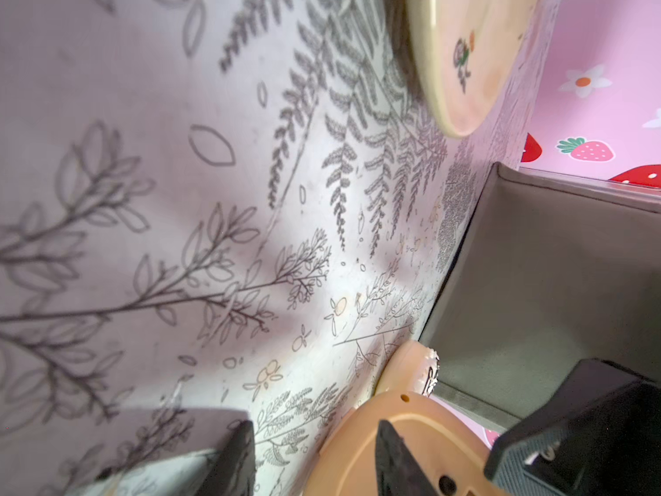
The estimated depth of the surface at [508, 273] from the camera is 29.1 centimetres.
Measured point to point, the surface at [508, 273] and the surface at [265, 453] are 27.4 centimetres apart.
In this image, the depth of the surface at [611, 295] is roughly 25.2 centimetres.
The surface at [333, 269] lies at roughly 10.3 centimetres from the camera.
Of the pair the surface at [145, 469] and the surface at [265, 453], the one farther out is the surface at [265, 453].
